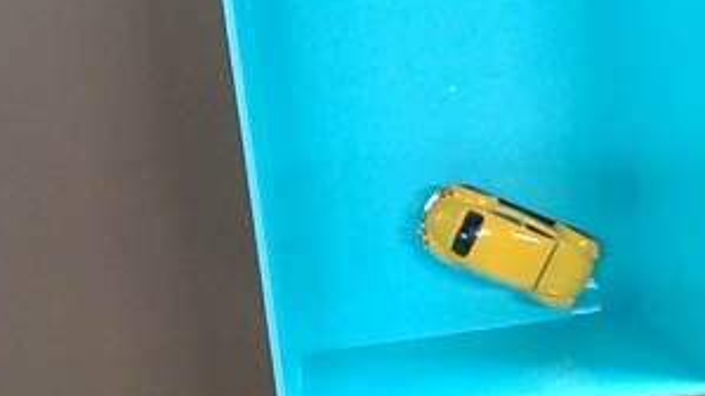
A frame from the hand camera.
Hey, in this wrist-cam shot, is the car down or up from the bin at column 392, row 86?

down

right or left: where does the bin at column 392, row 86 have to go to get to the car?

right

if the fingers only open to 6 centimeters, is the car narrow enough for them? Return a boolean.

true

